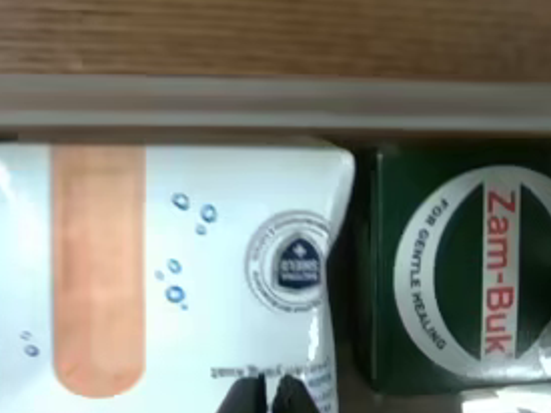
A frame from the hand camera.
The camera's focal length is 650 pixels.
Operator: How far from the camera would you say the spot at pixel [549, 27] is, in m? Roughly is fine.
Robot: It's roughly 0.19 m from the lens.
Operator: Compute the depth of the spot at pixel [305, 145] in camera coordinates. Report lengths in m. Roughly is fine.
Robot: Its depth is about 0.14 m.
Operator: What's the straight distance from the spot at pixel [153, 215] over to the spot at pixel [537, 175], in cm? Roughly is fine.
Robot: Roughly 10 cm in a straight line.
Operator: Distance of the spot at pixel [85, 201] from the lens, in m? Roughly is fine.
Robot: Estimated at 0.14 m.
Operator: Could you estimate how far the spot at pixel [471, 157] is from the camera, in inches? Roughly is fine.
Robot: About 6 in.
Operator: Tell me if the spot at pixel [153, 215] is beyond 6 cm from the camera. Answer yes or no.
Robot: Yes
